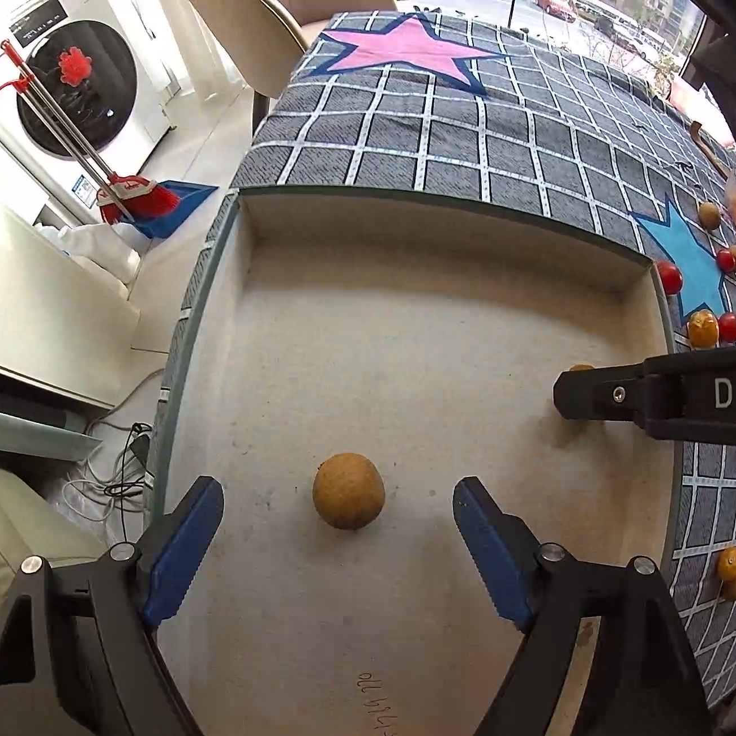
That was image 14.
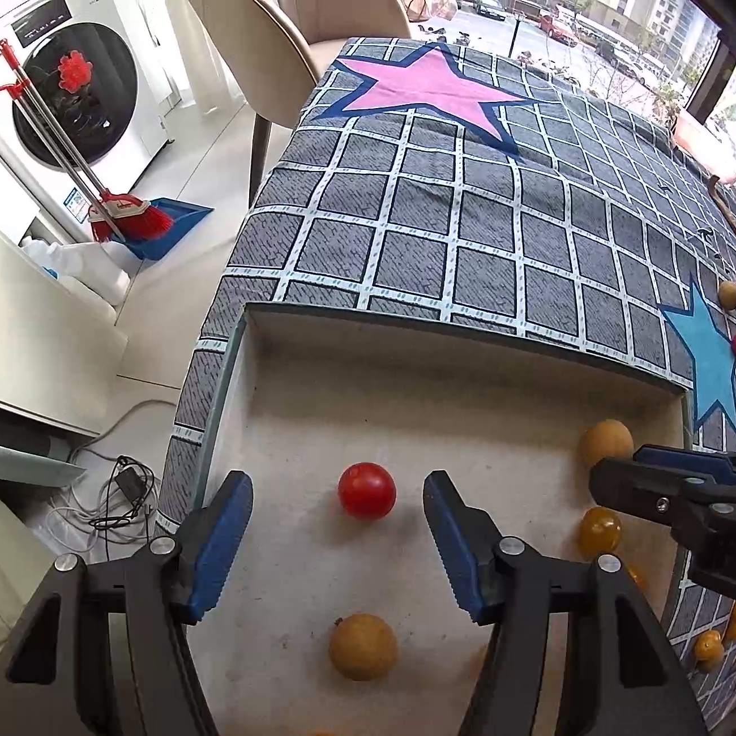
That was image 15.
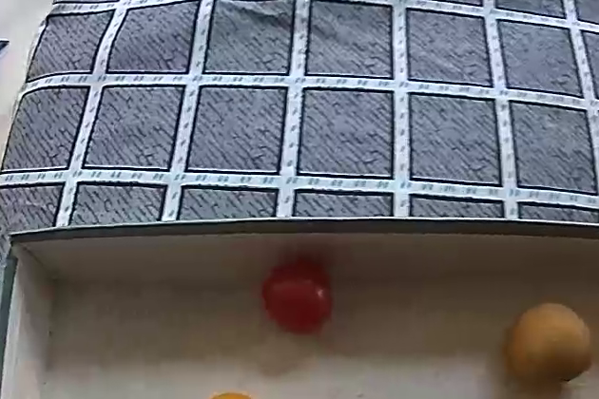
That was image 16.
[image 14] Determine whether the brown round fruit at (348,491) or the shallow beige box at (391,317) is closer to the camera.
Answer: The brown round fruit.
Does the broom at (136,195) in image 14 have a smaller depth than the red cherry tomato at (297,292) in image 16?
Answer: Nope.
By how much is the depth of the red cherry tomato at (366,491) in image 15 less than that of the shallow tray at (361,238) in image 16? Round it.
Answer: 0.05 m.
